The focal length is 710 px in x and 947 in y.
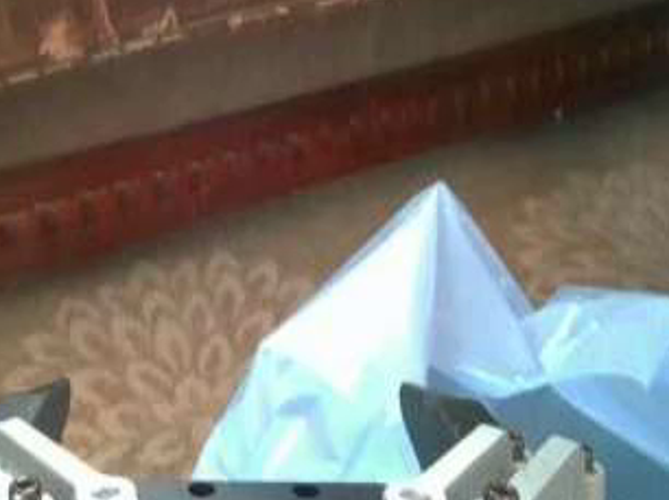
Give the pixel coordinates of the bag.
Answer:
[436, 289]

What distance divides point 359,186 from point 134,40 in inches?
18.04

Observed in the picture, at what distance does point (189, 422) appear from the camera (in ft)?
2.223

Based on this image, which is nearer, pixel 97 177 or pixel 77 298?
pixel 97 177

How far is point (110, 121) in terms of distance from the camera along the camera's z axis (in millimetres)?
674

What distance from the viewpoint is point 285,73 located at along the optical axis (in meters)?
0.763

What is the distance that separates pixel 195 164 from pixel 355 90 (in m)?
0.205

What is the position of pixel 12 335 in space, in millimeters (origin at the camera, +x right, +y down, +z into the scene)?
(-342, 70, 719)

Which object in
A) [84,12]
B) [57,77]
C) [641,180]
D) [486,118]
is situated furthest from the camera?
[641,180]

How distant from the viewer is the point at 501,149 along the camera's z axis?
108.3 cm

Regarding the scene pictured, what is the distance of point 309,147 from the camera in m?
0.800

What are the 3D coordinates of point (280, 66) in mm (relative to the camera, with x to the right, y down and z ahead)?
(-58, -148, 755)

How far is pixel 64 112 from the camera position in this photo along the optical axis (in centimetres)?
64.1

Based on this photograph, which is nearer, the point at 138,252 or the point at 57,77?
the point at 57,77

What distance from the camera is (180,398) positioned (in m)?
0.694

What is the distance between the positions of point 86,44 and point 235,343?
11.82 inches

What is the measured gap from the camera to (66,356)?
706mm

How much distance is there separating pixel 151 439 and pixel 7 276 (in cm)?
18.8
